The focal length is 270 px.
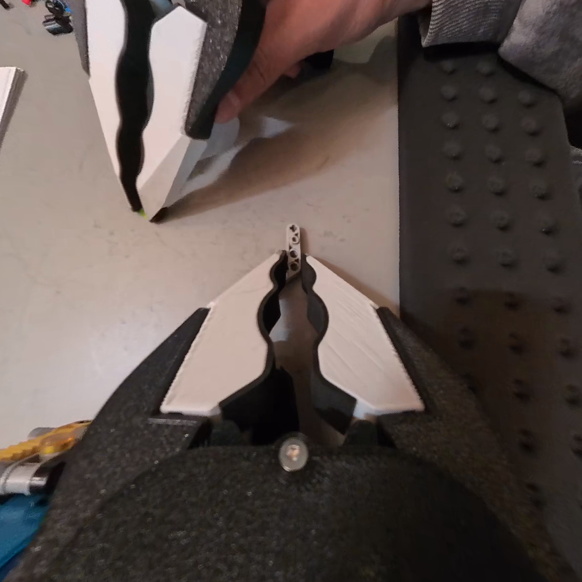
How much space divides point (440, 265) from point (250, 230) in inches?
4.33

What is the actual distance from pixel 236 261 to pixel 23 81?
0.207 metres

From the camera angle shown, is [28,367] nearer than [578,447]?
No

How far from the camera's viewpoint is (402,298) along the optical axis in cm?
14.8

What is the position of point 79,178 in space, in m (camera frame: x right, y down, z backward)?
(-0.136, -0.074, -0.173)

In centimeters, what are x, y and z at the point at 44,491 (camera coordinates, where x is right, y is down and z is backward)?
(-6.4, 5.2, -7.4)

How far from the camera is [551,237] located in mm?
139

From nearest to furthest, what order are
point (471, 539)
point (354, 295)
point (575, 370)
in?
point (471, 539)
point (354, 295)
point (575, 370)

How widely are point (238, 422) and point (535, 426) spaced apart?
13.7 centimetres

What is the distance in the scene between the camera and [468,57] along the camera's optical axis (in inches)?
6.52

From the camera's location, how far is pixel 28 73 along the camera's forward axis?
0.627ft

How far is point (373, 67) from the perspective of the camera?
0.190 meters

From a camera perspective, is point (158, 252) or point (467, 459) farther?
point (158, 252)

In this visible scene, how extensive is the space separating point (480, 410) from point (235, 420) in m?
0.059

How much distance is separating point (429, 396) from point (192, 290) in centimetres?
13.2

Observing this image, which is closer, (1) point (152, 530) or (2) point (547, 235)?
(1) point (152, 530)

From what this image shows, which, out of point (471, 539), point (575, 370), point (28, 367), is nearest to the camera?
point (471, 539)

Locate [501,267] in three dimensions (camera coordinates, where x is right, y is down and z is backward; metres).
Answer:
(0.111, -0.013, -0.136)

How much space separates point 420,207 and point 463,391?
0.112 m

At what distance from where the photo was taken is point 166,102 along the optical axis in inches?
4.49

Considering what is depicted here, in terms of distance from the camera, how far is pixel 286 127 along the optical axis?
18.0 cm

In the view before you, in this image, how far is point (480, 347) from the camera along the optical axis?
0.129 metres

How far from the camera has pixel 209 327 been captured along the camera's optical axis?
88 millimetres
